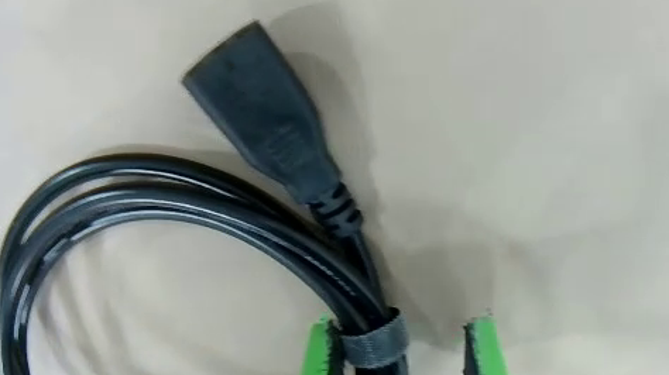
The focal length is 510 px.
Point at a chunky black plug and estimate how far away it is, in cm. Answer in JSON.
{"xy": [244, 83], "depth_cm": 11.1}
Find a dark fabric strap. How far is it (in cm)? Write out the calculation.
Location: (373, 350)
Edges: (348, 358), (405, 331)
Apparent size = √((405 − 348)² + (358 − 331)²) = 63 px
True size ≈ 1.8 cm
Depth = focal length × true size / apparent size = 510 × 1.8 / 63 = 14.6 cm
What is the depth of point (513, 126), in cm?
13.7
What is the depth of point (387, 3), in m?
0.123
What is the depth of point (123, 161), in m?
0.133
